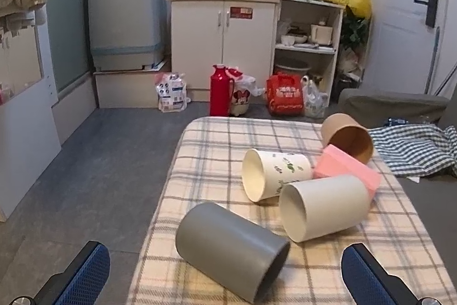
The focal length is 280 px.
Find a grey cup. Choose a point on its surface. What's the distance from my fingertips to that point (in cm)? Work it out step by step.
Where the fingertips would meet: at (224, 238), depth ≈ 13.1 cm
Grey cup: at (236, 252), depth ≈ 24.3 cm
Ahead = object depth - fingertip depth = 24.3 - 13.1 = 11.2 cm
Right of the fingertips ≈ 1.0 cm
Down from the fingertips ≈ 4.4 cm
Distance = √(ahead² + right² + down²) = √(11.2² + 1.0² + 4.4²) = 12.1 cm
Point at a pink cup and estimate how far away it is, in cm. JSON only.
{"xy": [333, 163], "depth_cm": 38.5}
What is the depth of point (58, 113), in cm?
142.0
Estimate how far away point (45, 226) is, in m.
0.960
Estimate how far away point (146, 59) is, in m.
1.772
